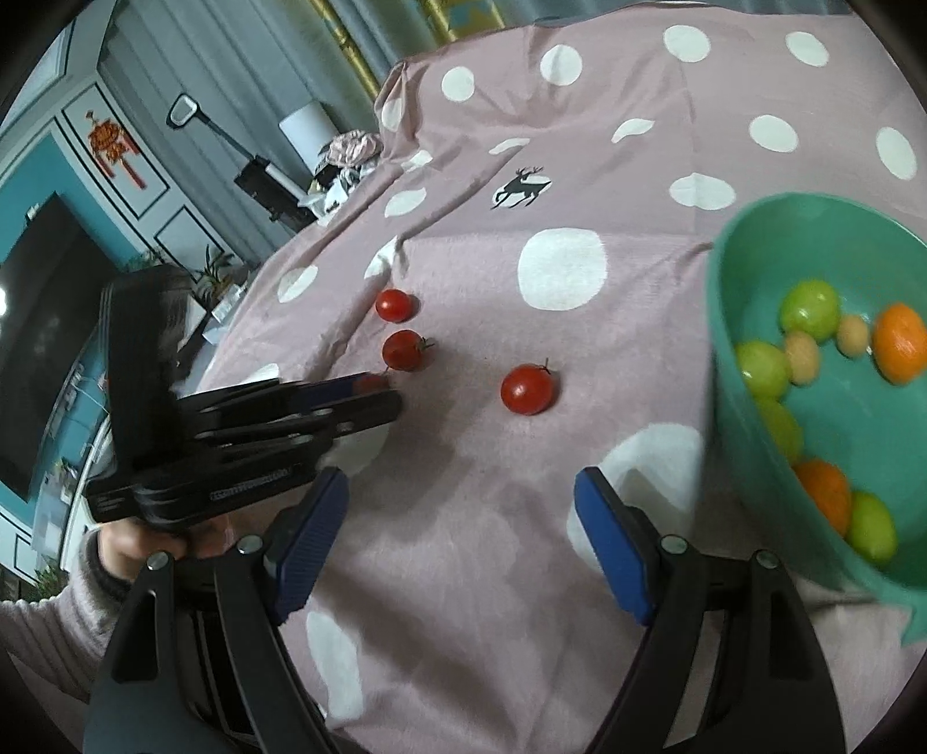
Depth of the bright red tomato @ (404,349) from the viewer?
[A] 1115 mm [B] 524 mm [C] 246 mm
C

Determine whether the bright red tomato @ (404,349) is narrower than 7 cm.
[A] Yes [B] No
A

